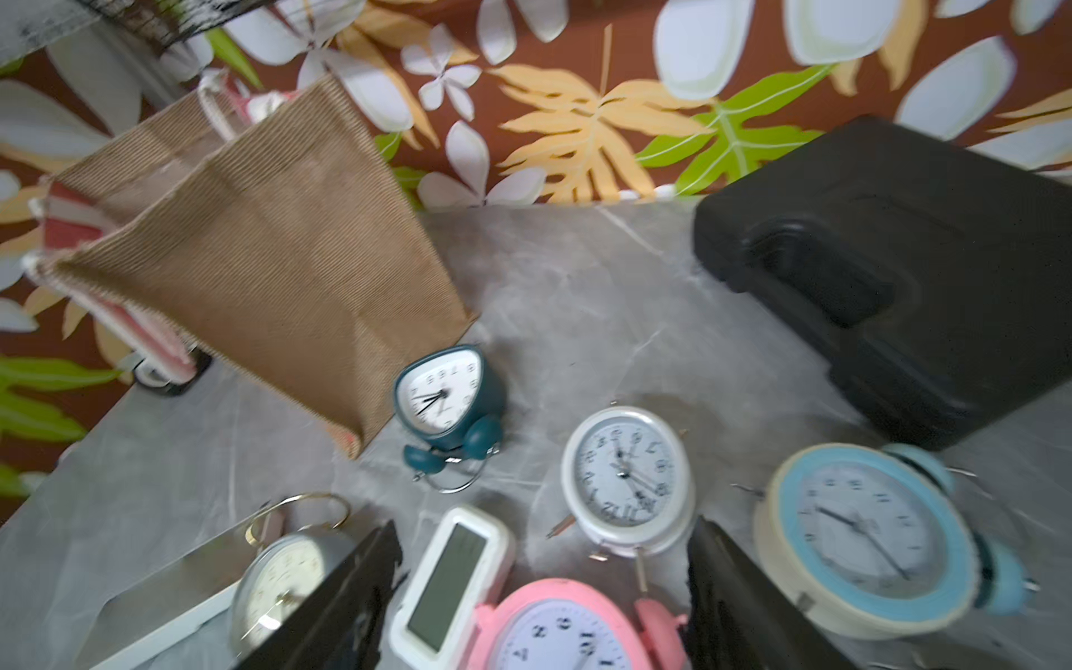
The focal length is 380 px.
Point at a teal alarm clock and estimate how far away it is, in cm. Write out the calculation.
Pixel: (448, 389)
Edges: (398, 418), (504, 401)
Size in the image = sqrt((504 - 398)^2 + (418 - 401)^2) = 107 px
Real size ≈ 8.9 cm
Depth = focal length * real size / size in the image = 380 * 8.9 / 107 = 31.6 cm
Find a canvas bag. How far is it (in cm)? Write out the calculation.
Pixel: (269, 245)
Edges: (206, 348), (349, 98)
Size in the image = sqrt((349 - 206)^2 + (348 - 98)^2) = 288 px
Real size ≈ 18.7 cm
Depth = focal length * real size / size in the image = 380 * 18.7 / 288 = 24.7 cm
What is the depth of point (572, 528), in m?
0.276
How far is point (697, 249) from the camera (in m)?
0.362
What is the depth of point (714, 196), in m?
0.335
